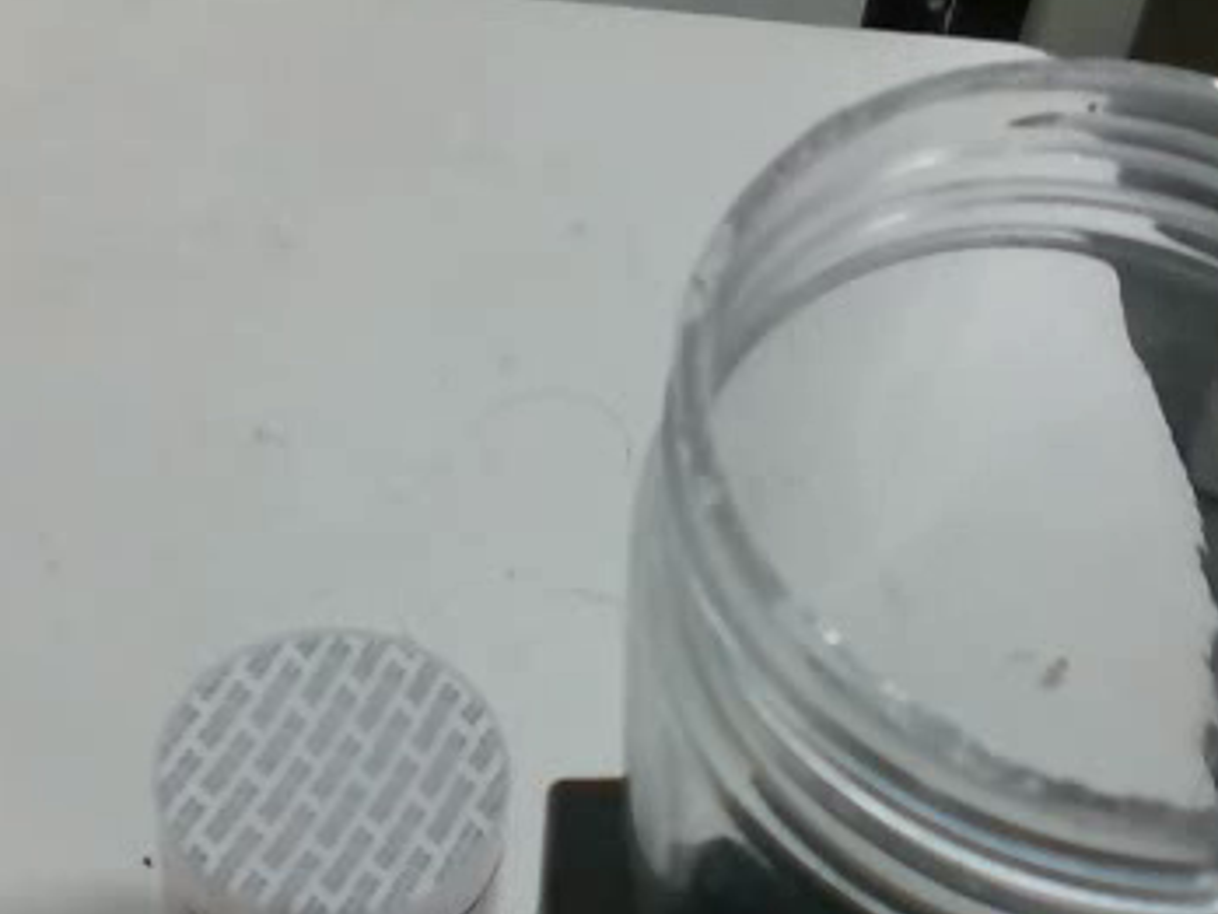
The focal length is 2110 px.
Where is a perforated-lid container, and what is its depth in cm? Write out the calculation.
Position in the image: (330, 768)
Opposite edges: (159, 814), (502, 814)
Size in pixels = 502 - 159 = 343 px
True size ≈ 6.0 cm
Depth = focal length * true size / size in pixels = 2110 * 6.0 / 343 = 36.9 cm
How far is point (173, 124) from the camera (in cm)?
67.8
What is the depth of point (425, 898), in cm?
36.7
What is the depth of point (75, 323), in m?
0.616
